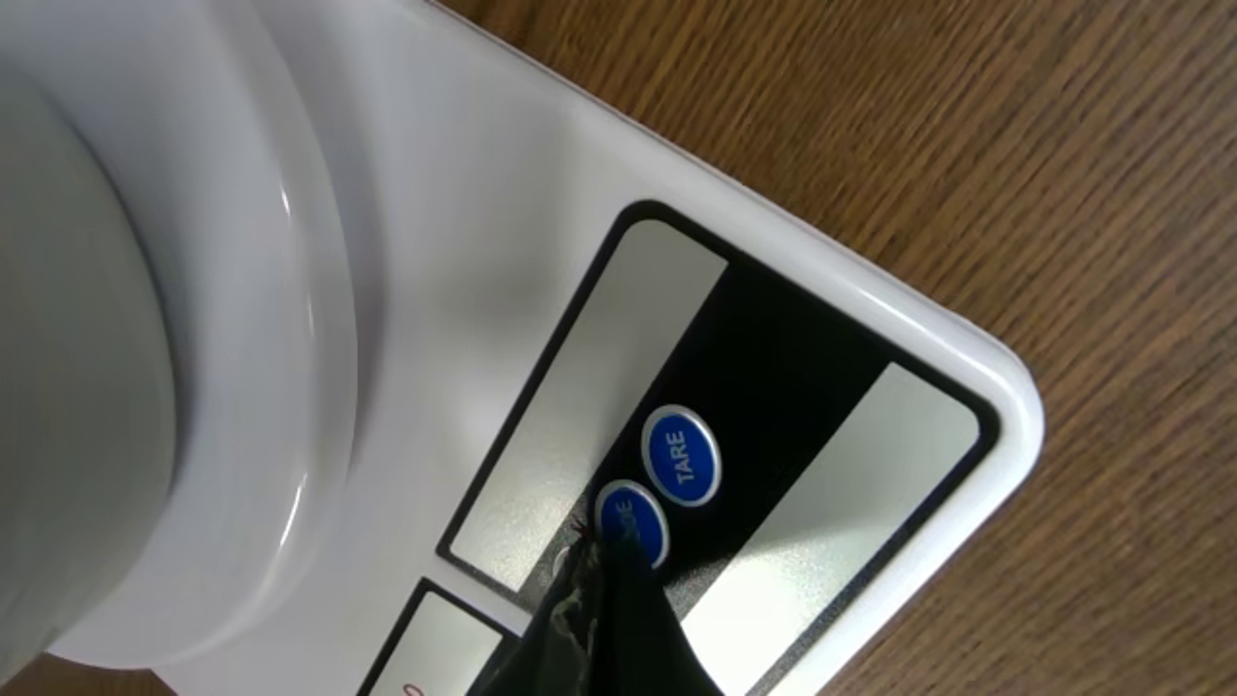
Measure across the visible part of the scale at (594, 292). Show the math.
Actual size ≈ 9.7 cm
Edge pixels: (359, 357), (1033, 462)
Size in the image = √((1033 − 359)² + (462 − 357)²) = 682 px
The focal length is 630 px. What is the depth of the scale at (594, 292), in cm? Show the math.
Depth = focal length × actual size / size in the image = 630 × 9.7 / 682 = 9.0 cm
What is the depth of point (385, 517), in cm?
10.7
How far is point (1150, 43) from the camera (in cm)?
7.8
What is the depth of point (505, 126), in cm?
8.6
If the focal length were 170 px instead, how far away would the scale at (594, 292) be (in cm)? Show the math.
Depth = focal length × actual size / size in the image = 170 × 9.7 / 682 = 2.4 cm
